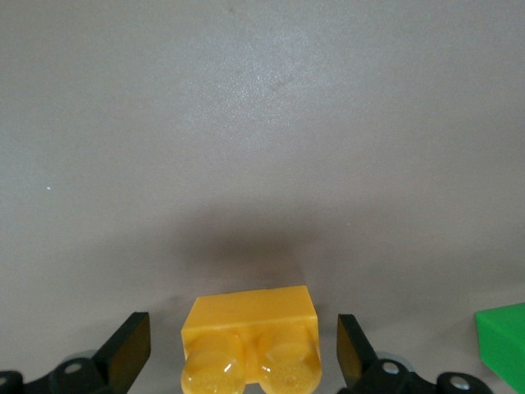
1. Without any mirroring error, which side of the gripper does the green brick at x=500, y=324 show up on in the camera image, left or right?
right
2. If a grasp were aimed at the exact centre of this view, on which side of the gripper would the green brick at x=500, y=324 be, left or right?
right
